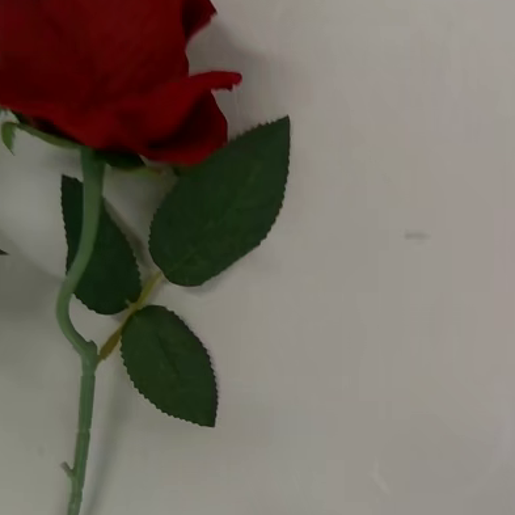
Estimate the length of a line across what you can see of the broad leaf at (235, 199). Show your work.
Physical size ≈ 6.0 cm
Edges: (152, 256), (287, 165)
Size in pixels = √((287 - 152)² + (256 - 165)²) = 163 px
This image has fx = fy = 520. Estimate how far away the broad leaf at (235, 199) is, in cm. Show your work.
Depth = focal length × physical size / size in pixels = 520 × 6.0 / 163 = 19.1 cm
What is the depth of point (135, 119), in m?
0.142
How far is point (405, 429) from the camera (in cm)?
20.9
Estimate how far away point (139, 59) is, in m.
0.136
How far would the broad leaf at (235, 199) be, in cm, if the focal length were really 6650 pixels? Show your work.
Depth = focal length × physical size / size in pixels = 6650 × 6.0 / 163 = 244.8 cm
